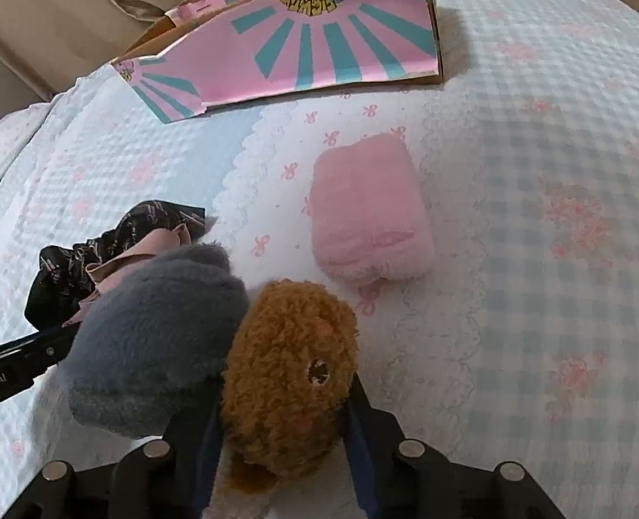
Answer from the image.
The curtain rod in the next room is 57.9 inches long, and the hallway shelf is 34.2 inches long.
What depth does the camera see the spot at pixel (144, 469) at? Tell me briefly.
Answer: Roughly 5.9 cm from the viewpoint.
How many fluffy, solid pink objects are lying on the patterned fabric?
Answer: one
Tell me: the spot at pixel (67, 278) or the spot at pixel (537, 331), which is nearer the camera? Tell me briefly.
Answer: The nearer one is the spot at pixel (537, 331).
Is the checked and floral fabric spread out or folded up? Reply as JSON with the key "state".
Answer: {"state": "spread out"}
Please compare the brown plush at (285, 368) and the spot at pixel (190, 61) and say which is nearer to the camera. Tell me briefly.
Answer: The brown plush at (285, 368) is closest.
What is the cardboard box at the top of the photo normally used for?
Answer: It is normally used for holding or storing things.
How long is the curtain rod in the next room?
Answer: 57.9 inches
